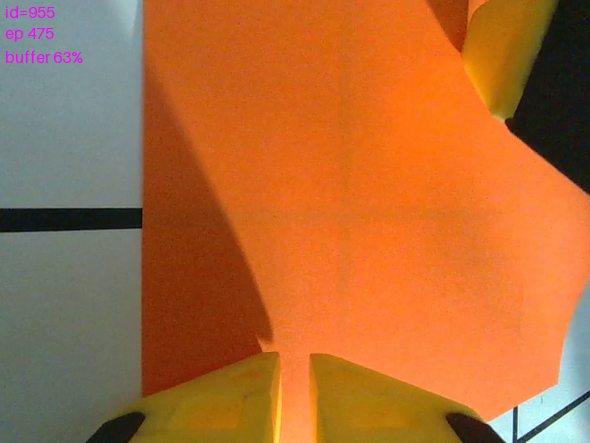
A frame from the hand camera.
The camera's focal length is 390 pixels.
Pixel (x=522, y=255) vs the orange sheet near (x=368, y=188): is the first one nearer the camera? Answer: No
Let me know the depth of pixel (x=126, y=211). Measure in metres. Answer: It's roughly 0.074 metres from the lens.
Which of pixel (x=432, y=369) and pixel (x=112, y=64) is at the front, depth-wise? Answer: Looks like pixel (x=112, y=64).
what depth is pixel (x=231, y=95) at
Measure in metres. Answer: Somewhere near 0.084 metres.
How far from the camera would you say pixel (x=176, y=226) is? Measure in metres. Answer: Pixel (x=176, y=226) sits about 0.079 metres away.
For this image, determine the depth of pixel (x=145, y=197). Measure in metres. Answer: Pixel (x=145, y=197) sits about 0.075 metres away.
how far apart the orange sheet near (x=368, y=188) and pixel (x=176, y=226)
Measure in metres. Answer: Approximately 0.054 metres.
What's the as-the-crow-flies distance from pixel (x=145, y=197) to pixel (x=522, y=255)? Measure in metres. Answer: Estimated: 0.149 metres.
